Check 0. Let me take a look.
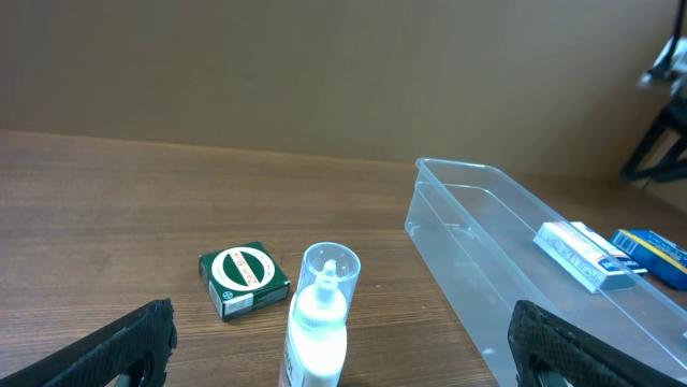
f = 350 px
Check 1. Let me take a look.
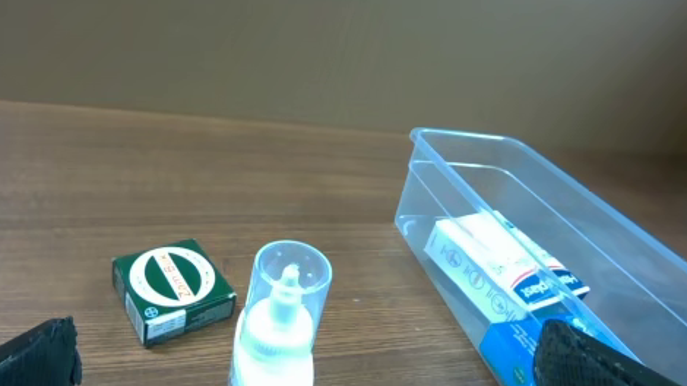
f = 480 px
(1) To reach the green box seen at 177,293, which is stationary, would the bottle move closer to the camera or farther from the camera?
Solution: farther
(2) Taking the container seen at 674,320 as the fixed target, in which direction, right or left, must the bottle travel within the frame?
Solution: right
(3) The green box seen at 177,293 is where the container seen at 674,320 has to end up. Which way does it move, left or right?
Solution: left
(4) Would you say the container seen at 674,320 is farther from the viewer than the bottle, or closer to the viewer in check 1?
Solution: farther
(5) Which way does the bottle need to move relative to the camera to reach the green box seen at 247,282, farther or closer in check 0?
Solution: farther
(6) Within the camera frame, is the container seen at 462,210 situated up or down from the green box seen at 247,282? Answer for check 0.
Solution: up
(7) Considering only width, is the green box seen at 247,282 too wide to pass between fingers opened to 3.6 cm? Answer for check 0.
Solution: Yes.
